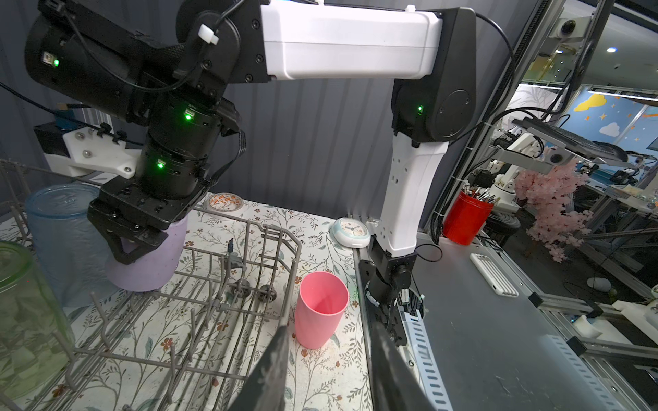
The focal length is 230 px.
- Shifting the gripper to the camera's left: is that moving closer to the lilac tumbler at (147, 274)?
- Yes
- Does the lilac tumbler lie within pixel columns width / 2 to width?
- No
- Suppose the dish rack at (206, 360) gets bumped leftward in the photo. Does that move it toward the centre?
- No
